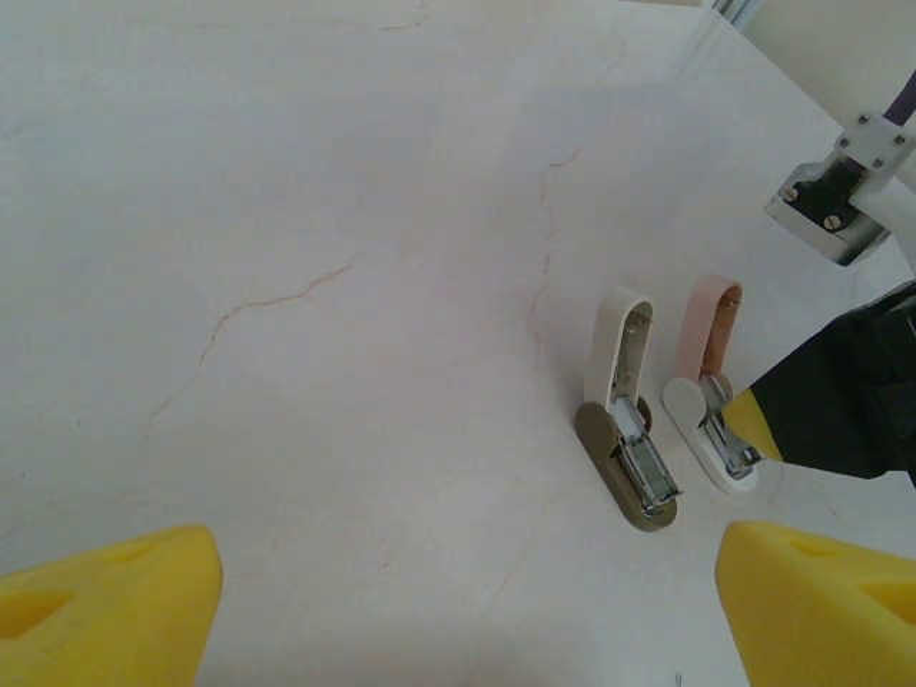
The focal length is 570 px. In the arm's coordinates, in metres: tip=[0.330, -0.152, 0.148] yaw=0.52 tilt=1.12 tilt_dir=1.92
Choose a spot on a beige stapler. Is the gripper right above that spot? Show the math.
Beige stapler: at (630, 445)
Where the gripper would land: (343, 662)
Gap right in the image ~ 0.119 m
Gap up in the image ~ 0.091 m
Image right, in the arm's axes = (cos(yaw), sin(yaw)) = (cos(0.52), sin(0.52)) = (0.868, 0.497)
Image up, in the arm's axes = (-sin(yaw), cos(yaw)) = (-0.497, 0.868)
Move = gap right * image right + gap up * image up = 0.119 * (0.868, 0.497) + 0.091 * (-0.497, 0.868) = (0.058, 0.138) m
New position = tip + move = (0.330, -0.152) + (0.058, 0.138) = (0.388, -0.014) m
Length of the move = sqrt(0.058**2 + 0.138**2) = 0.150 m
Lined up (within 0.02 m)? 0.150 >= 0.02, so no
